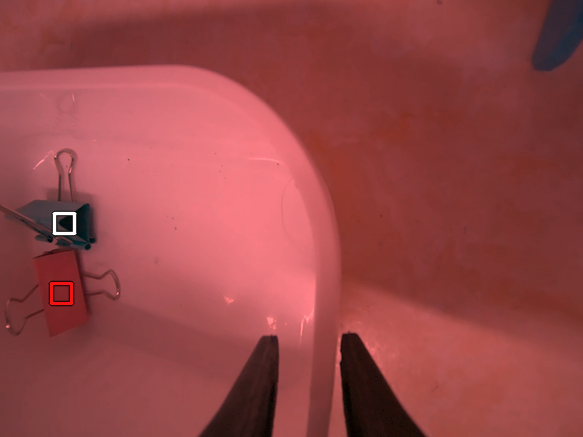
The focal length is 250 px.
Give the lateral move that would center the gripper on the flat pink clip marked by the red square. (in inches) Centering the tool tip on the flat pink clip marked by the red square calls for a sideways translation of 6.7 inches to the left.
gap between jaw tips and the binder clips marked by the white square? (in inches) Distance from the claw tips to the binder clips marked by the white square is estimated at 7.0 inches.
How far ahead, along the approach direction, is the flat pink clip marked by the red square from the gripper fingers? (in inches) Projected onto the approach axis, the distance from the fingertips to the flat pink clip marked by the red square comes to 2.6 inches.
